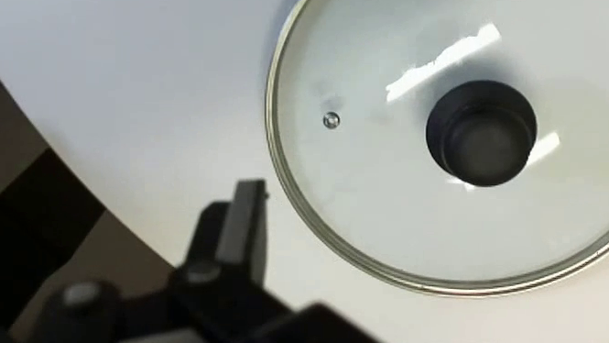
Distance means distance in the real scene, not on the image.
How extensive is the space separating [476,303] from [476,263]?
0.034 meters

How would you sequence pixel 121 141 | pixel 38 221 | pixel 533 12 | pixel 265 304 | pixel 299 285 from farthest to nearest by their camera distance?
pixel 38 221, pixel 299 285, pixel 121 141, pixel 533 12, pixel 265 304

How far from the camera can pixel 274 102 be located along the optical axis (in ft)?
1.358

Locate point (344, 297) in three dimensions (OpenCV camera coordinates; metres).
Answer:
(0.029, 0.089, 0.483)

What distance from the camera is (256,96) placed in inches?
16.38

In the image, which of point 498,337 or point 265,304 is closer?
point 265,304

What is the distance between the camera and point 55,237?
58.6 cm

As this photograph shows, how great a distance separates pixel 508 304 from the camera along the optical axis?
480mm

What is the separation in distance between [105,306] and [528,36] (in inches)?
13.45

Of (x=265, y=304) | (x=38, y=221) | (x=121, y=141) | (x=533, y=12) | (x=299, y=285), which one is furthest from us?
(x=38, y=221)

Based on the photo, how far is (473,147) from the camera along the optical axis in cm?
35.3

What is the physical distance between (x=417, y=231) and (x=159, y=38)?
0.209 m

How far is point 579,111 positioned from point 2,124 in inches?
45.06

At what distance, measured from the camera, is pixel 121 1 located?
0.393 metres

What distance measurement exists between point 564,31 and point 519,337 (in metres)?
0.229

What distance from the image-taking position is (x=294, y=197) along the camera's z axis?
0.440 m

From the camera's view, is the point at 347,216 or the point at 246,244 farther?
the point at 347,216

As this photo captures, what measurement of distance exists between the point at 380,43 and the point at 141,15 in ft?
0.469

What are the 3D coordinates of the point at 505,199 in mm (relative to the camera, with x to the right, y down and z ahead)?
(133, 18, 440)

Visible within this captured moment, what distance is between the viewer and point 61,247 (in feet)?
1.942

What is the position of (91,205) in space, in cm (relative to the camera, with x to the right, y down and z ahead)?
(-20.2, 3.2, 64.6)

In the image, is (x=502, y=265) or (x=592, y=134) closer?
(x=592, y=134)

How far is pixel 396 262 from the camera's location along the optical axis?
46.8 cm
